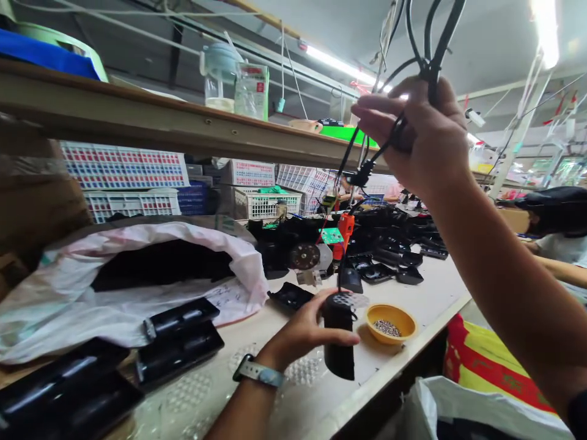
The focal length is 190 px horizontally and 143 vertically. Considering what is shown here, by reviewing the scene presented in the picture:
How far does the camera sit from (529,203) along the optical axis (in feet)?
2.388

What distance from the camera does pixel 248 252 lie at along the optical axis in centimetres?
47.4

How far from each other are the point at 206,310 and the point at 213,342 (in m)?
0.112

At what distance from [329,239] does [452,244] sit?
0.473ft

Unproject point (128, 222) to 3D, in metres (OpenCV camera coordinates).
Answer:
(-0.466, 0.007, 0.623)

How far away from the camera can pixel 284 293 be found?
553 mm

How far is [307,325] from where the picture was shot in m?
0.246

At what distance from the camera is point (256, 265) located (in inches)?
19.20

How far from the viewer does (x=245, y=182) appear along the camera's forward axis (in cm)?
267.1

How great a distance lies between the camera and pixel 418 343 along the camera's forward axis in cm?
37.2

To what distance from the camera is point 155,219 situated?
0.695 meters

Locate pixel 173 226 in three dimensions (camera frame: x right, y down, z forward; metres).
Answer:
(-0.235, 0.016, 0.419)

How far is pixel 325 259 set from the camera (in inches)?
9.94

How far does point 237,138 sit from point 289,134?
0.095 meters

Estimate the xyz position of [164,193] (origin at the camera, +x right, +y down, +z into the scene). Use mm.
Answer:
(-990, -276, 1652)
